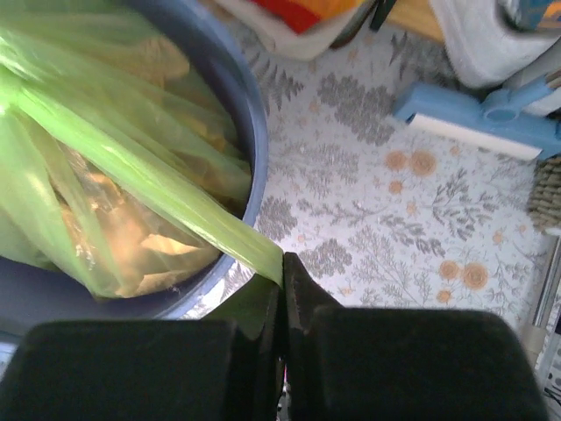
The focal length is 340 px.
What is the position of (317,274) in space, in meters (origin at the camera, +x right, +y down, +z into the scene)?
(0.051, 0.084, 0.484)

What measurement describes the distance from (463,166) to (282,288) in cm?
49.6

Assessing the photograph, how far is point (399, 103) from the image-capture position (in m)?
0.47

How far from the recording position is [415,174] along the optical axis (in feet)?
1.64

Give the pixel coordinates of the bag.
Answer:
(88, 175)

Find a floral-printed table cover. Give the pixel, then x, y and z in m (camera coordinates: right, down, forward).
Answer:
(394, 202), at (0.164, -0.019, 0.495)

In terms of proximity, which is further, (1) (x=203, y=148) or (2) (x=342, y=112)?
(2) (x=342, y=112)

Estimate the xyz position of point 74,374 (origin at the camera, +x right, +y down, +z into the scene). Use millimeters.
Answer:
(-19, 14, 31)

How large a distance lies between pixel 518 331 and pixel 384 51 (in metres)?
0.45

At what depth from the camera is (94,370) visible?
0.101ft

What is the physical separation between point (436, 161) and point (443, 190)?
0.144 feet

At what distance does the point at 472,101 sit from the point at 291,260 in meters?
0.43

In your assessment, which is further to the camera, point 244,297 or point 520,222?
point 520,222

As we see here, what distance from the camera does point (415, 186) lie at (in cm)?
49.8

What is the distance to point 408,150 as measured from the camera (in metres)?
0.50

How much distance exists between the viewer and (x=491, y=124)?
443mm

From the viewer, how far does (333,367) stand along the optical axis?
31mm

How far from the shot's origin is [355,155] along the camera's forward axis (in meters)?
0.49

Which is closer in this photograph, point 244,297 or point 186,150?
point 244,297
